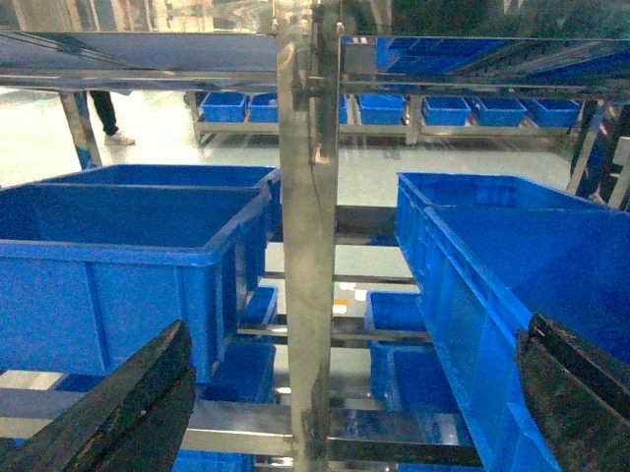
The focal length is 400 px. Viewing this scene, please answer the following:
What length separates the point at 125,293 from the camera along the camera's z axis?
432 millimetres

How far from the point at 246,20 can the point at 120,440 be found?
0.237 metres

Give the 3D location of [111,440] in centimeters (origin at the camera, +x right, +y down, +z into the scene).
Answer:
(-4.0, 3.6, 7.4)

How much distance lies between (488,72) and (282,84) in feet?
1.170

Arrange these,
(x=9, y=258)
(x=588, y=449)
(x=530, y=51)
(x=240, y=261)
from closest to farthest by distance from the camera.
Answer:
1. (x=588, y=449)
2. (x=530, y=51)
3. (x=9, y=258)
4. (x=240, y=261)

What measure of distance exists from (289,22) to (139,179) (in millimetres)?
980

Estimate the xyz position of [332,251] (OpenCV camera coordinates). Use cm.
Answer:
(0.6, 0.4, 29.9)

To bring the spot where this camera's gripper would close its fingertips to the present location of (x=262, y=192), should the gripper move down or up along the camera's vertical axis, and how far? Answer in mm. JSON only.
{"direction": "up", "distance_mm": 120}

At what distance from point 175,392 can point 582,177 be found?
1.172m

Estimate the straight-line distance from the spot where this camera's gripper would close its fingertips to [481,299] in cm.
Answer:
32.1

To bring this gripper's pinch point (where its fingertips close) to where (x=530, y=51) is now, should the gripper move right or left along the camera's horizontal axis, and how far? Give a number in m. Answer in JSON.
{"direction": "right", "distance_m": 0.164}

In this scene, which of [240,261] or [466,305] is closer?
[466,305]

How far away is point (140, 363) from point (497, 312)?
1.094 feet

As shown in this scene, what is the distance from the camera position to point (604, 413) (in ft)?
0.234

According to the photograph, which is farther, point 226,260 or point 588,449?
point 226,260

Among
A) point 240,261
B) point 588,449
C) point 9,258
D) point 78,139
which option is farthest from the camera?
point 78,139

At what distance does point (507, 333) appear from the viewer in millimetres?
328

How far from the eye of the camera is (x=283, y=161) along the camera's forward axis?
269 millimetres

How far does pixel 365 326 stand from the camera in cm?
115.8

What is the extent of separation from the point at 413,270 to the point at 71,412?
2.370 feet

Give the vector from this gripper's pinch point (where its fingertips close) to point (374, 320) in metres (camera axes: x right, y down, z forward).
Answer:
(0.147, 0.210, 1.140)

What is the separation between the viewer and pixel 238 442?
43.1 centimetres

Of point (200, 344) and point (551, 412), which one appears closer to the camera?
point (551, 412)

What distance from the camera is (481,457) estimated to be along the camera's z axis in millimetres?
361

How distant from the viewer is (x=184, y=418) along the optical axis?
3.85 inches

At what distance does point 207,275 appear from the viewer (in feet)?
1.414

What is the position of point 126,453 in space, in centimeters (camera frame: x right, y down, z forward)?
(-3.9, 4.1, 7.7)
